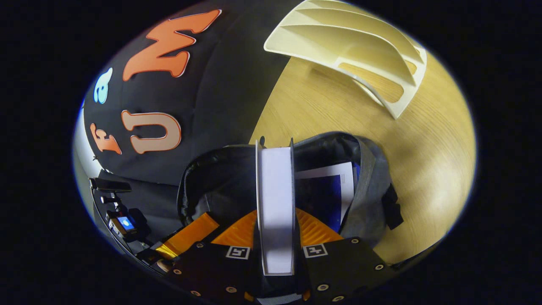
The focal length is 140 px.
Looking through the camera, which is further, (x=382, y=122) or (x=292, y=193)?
(x=382, y=122)

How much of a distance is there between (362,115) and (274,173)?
0.22 meters

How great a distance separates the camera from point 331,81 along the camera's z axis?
26.3cm

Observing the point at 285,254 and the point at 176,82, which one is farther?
the point at 176,82

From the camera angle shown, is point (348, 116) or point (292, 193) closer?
point (292, 193)

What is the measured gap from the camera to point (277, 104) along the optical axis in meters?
0.51

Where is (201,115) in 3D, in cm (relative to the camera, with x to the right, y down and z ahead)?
(-30.2, -19.7, 50.3)

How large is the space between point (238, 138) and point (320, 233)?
2.305ft

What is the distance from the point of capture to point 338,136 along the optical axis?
202mm

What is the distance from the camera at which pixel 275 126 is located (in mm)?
514

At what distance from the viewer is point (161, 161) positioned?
0.58 meters

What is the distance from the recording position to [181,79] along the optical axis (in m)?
0.33

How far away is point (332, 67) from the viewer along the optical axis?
0.11m

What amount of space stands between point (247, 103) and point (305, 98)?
0.30 metres

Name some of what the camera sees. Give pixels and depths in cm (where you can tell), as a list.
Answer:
- white book (275, 199): 10.9 cm
- grey schoolbag (368, 169)

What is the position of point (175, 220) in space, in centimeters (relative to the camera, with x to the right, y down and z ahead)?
(-54.2, 41.1, 54.1)

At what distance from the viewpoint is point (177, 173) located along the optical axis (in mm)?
715

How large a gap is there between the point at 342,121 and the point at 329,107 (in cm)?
5.8
